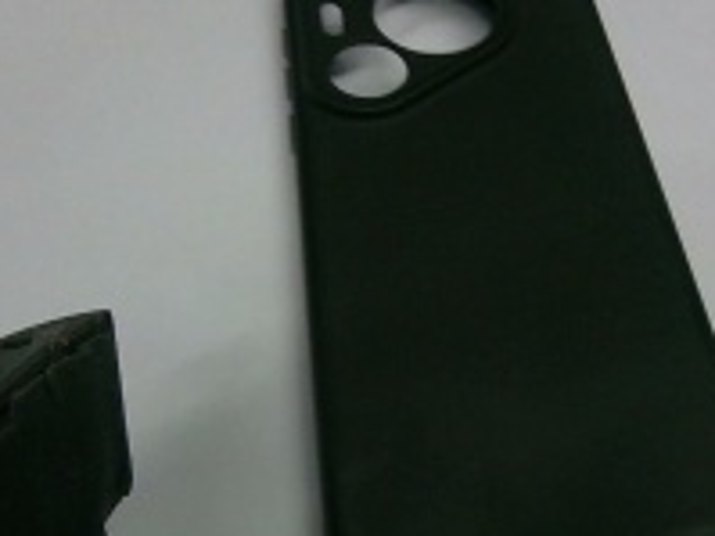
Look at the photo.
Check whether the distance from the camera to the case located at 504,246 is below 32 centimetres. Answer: yes
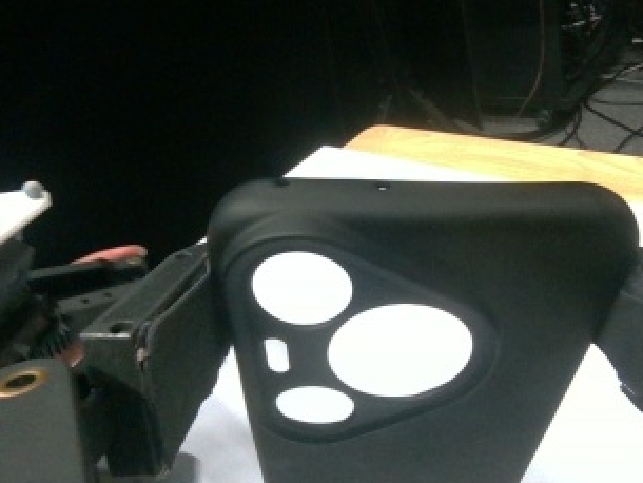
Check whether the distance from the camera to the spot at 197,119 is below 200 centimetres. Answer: yes
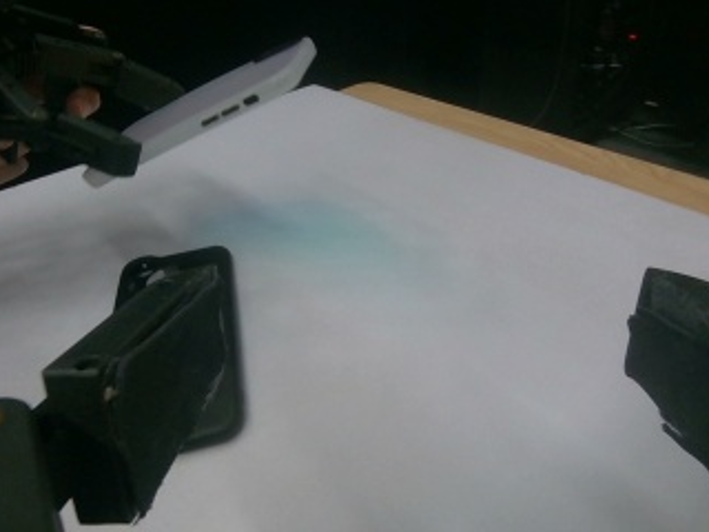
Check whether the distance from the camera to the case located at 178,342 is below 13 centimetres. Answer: yes
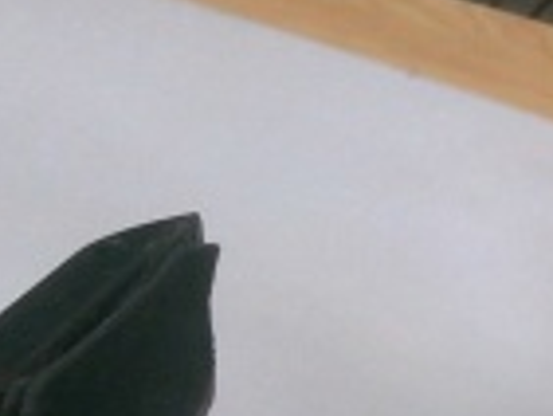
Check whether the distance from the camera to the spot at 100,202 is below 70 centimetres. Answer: yes
